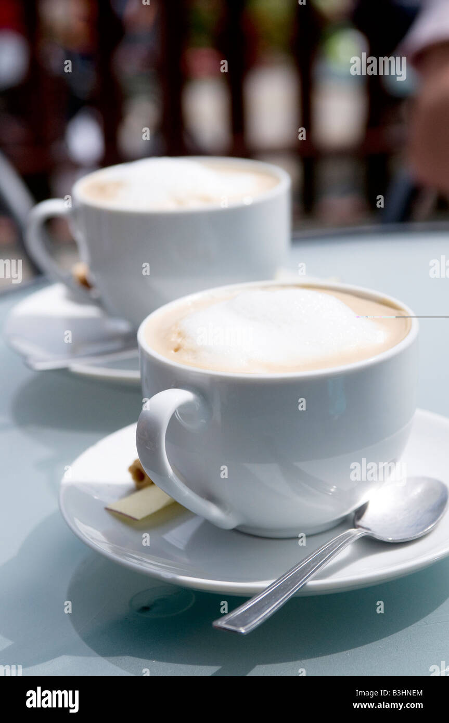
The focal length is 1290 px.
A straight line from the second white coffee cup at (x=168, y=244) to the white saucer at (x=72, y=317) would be 10.3 cm long.
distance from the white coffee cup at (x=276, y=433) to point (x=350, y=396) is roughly 2.8 cm
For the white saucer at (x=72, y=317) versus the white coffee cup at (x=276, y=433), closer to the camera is the white coffee cup.
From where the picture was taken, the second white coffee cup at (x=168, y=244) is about 61.1 cm away.
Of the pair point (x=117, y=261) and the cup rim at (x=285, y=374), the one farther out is point (x=117, y=261).
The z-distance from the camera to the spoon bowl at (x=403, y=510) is 45.3 cm.
